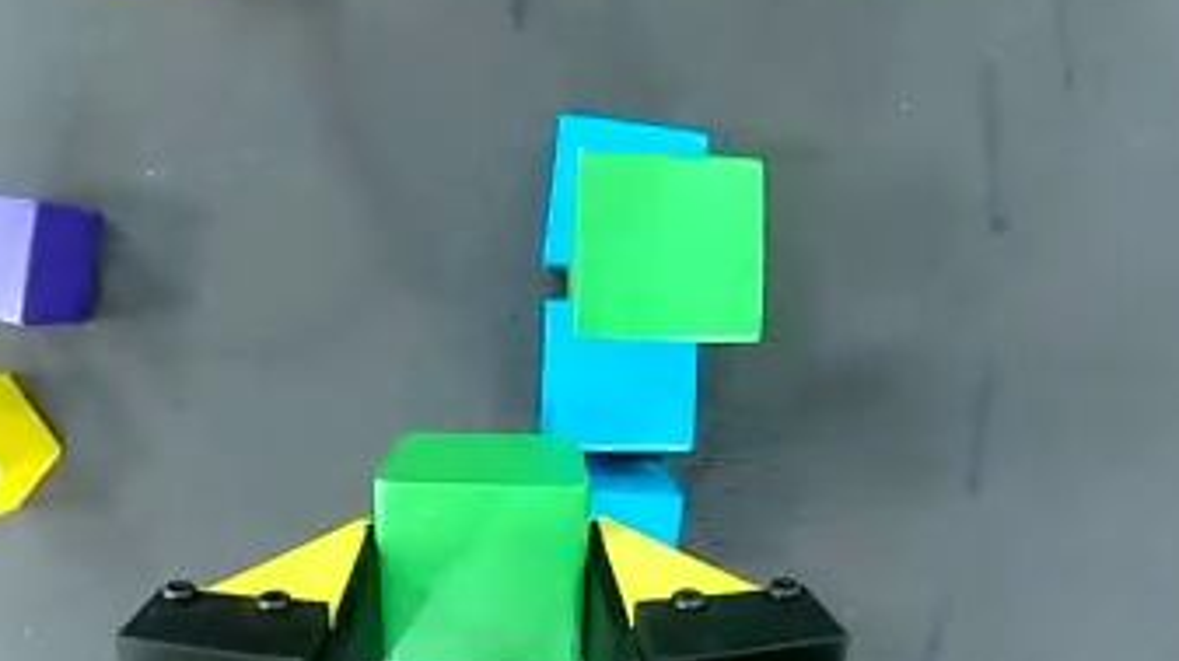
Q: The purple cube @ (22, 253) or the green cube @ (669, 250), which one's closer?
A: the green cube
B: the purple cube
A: A
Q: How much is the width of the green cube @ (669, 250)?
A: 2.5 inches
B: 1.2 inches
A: B
